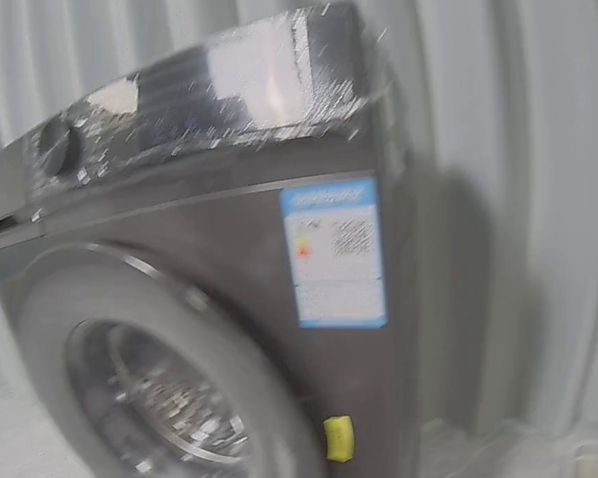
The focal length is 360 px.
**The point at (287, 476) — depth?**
About 28.6 centimetres from the camera.

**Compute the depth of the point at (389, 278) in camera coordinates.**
Roughly 25.9 centimetres.

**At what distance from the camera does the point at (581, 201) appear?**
Around 64.8 centimetres.

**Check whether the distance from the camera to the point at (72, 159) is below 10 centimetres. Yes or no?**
No.

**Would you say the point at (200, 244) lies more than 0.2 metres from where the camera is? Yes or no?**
Yes.

